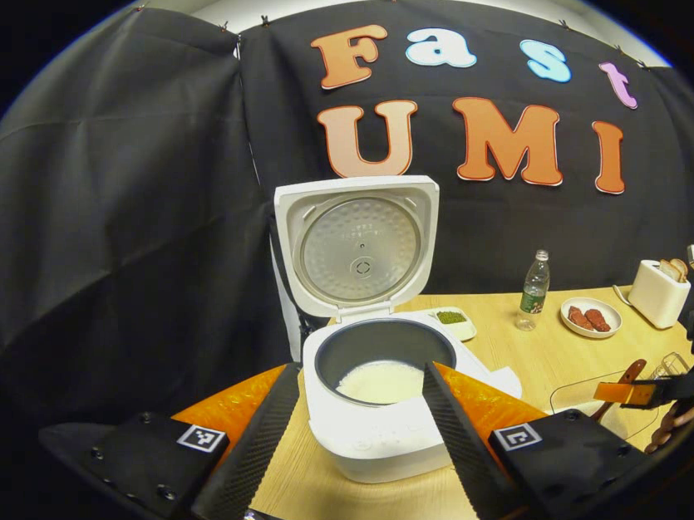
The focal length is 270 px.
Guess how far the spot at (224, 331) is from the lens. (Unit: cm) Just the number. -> 76.1
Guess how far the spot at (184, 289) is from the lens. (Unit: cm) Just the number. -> 61.3
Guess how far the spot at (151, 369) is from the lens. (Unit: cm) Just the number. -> 46.9
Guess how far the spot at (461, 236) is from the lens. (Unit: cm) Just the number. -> 77.6
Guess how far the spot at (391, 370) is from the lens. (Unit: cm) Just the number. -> 43.7
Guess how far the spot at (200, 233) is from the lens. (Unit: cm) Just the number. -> 67.8
